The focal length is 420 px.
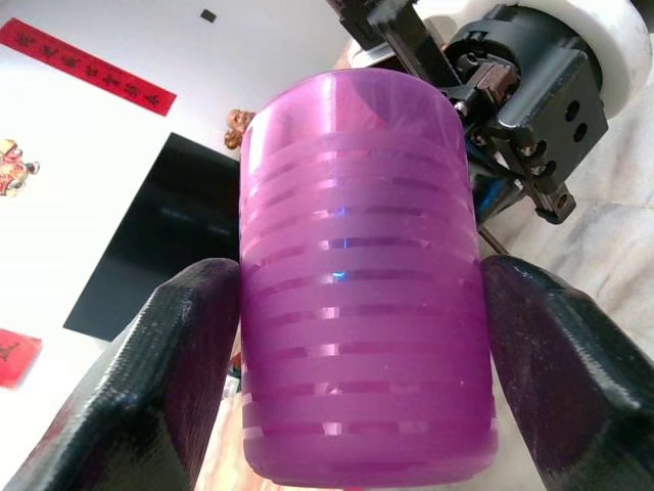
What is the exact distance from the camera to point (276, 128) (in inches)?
3.98

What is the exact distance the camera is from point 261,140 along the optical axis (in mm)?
105

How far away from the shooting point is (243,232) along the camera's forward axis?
0.102 metres

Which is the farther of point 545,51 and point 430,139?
point 545,51

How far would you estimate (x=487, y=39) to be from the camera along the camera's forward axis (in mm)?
132

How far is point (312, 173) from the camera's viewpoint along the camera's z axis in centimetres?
9.0

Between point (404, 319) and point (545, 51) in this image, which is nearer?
point (404, 319)

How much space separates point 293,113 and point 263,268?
3.8 cm

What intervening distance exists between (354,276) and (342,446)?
0.030 m

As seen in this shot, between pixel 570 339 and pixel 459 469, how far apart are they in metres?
0.033

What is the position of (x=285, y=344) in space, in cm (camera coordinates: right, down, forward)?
(-0.9, 2.0, 8.4)

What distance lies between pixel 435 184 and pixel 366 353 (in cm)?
4.0

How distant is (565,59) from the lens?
117mm

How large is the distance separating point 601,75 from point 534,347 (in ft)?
0.379

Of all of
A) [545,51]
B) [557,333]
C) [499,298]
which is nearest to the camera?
[557,333]

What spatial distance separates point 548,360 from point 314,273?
0.044 metres

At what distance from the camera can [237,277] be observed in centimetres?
9.8

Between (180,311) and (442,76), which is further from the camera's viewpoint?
(442,76)

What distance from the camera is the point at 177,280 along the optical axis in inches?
3.18

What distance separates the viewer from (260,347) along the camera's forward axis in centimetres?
8.9

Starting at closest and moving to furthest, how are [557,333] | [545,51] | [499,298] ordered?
[557,333]
[499,298]
[545,51]

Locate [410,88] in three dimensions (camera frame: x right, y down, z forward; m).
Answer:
(0.018, -0.036, 0.097)

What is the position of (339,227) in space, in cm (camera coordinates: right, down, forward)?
(0.2, -0.4, 8.4)
